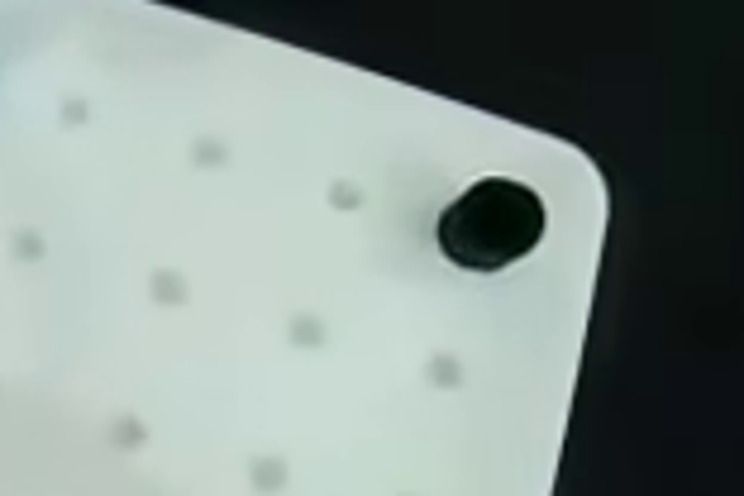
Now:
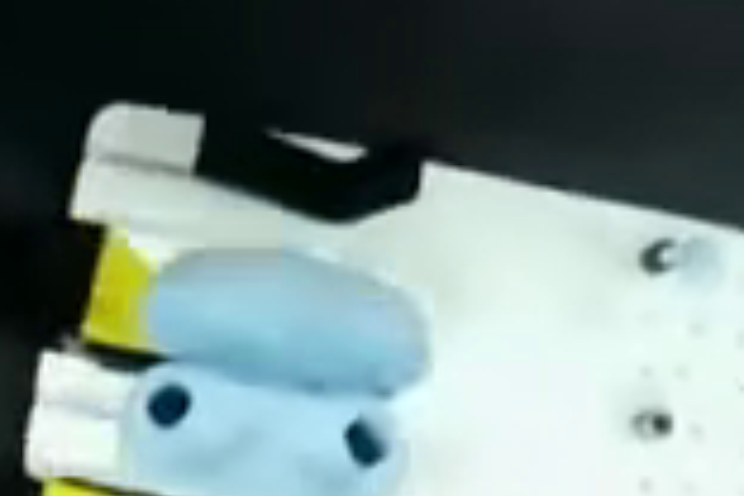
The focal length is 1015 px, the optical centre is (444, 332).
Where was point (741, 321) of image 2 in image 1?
[140, 260]
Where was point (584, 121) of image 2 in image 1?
out of view
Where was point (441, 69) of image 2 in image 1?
out of view
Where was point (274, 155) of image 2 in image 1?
out of view
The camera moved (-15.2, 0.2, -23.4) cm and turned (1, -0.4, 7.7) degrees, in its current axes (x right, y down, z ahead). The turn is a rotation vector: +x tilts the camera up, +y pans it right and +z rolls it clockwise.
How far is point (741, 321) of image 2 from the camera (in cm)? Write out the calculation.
Match in image 1: (140, 260)
Lens distortion: too large to triangulate
Estimated depth ~ 36.7 cm
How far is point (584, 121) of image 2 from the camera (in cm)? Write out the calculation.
Match in image 1: out of view, so can't triangulate
Estimated depth ~ 37.2 cm
